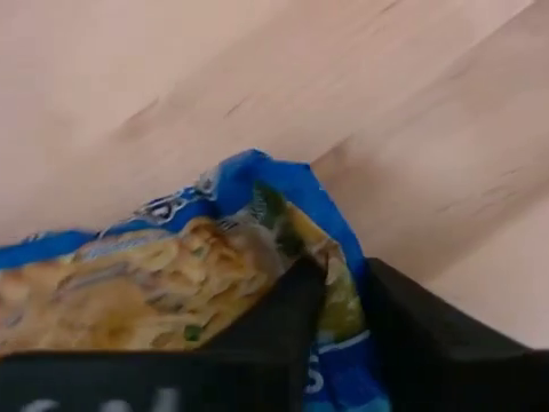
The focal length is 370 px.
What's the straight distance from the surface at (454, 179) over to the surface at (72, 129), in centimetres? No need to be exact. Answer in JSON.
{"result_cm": 12}
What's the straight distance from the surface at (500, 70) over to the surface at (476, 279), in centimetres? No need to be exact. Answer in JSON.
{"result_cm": 6}
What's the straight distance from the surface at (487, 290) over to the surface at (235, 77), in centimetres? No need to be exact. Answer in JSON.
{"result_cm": 10}
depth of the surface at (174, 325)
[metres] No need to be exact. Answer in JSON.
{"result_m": 0.11}
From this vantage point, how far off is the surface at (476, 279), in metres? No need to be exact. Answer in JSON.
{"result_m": 0.11}
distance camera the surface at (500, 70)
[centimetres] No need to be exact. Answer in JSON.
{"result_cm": 11}
